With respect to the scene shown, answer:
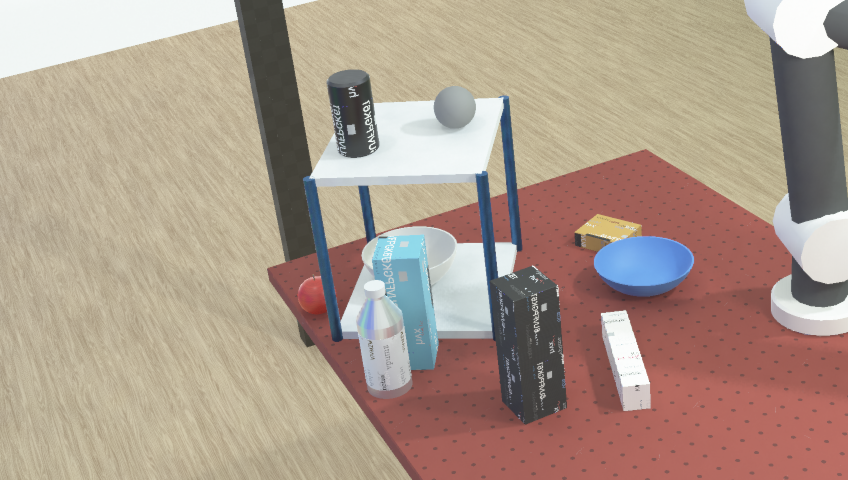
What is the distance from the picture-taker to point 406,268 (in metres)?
1.789

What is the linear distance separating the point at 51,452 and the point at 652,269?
1.890m

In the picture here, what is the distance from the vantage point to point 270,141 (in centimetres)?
323.5

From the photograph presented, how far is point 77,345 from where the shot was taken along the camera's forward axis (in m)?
3.706

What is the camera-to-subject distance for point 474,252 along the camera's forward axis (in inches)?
84.46

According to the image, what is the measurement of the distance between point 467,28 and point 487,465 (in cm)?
434.4

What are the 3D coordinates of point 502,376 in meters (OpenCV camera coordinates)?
(0.112, 0.194, 1.749)

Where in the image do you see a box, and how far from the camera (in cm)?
(625, 361), 175.8 cm

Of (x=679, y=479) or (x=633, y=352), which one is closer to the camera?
(x=679, y=479)

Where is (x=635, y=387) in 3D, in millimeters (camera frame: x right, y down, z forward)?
(294, 205, 1708)

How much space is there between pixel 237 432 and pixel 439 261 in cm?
132.6

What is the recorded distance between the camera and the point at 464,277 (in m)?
2.074

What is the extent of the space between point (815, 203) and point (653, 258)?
357mm

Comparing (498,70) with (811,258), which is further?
(498,70)

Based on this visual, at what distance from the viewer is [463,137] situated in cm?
190.7

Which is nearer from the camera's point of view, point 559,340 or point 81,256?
point 559,340

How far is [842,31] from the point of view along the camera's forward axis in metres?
1.596

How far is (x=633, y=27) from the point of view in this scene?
18.218ft
